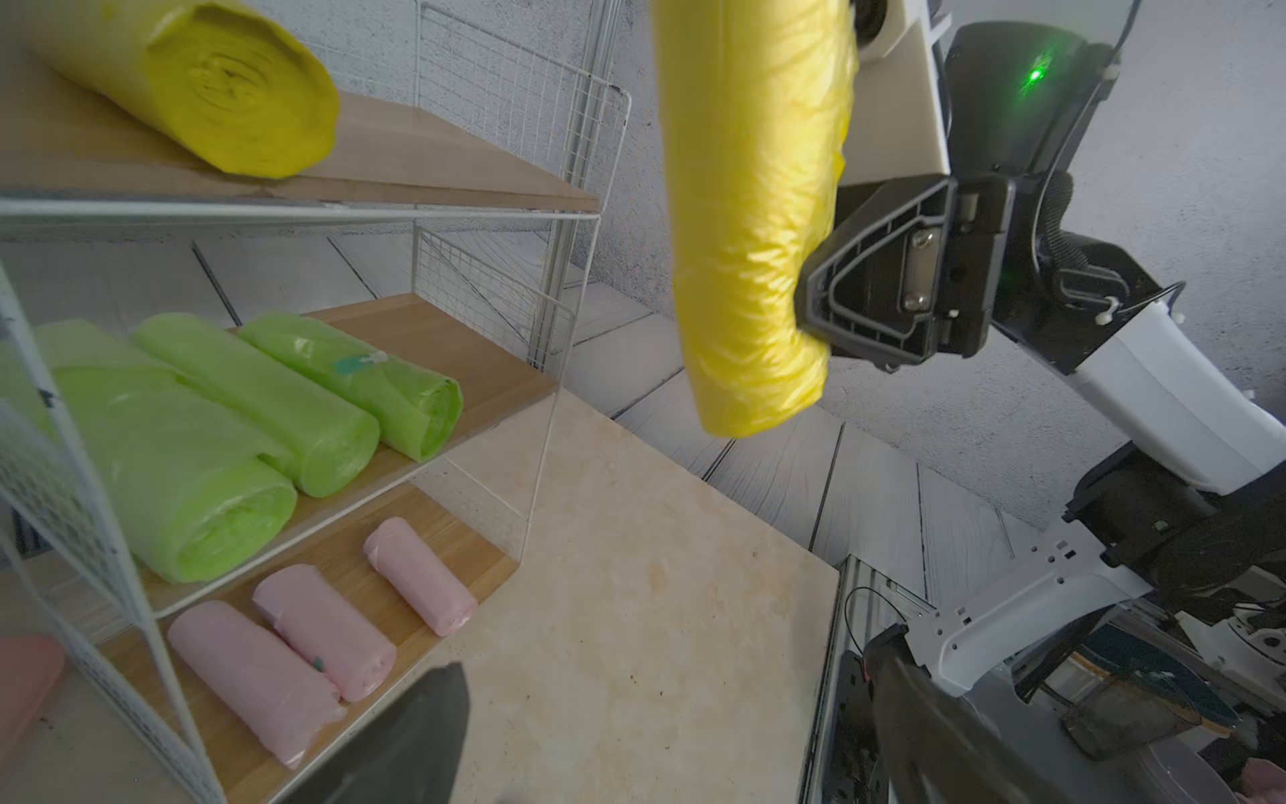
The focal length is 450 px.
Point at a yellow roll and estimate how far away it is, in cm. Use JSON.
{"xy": [757, 62], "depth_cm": 10.9}
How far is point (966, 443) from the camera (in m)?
0.70
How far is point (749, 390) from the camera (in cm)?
14.5
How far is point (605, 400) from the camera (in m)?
0.90
